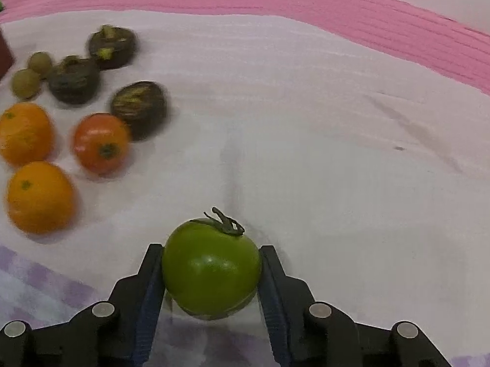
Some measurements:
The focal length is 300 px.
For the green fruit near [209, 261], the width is 3.5 cm.
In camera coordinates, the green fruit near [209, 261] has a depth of 9.8 cm.
